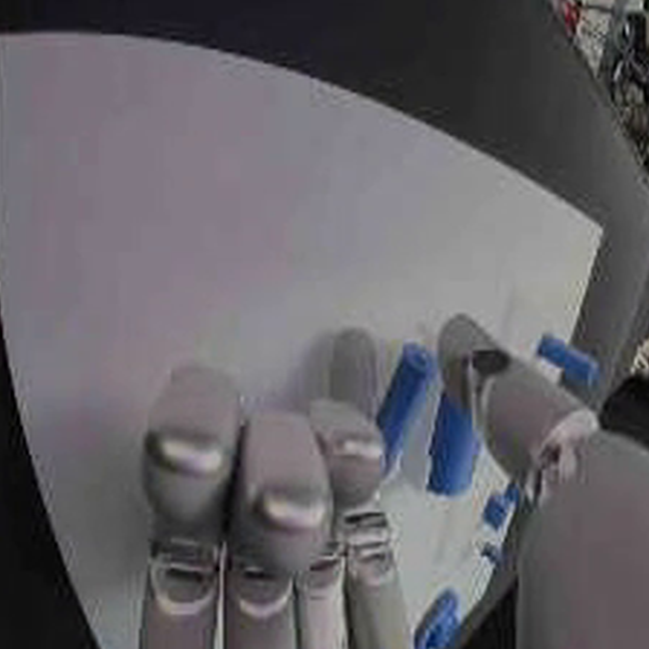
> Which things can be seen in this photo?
A grey robot hand, several blue pieces, a pale flat surface and some clutter in the background are in view.
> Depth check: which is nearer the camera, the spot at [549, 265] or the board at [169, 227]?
The board at [169, 227].
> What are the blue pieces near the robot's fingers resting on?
Most of the blue pieces are on the pale, flat surface.
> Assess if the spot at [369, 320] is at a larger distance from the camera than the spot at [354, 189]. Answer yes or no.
Yes.
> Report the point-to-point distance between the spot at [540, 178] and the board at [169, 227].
19.6cm.
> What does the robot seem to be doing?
Handling small blue objects
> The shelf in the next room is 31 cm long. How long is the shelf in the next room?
The shelf in the next room is 31 cm long.
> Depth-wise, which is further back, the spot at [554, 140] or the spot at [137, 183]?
The spot at [554, 140].
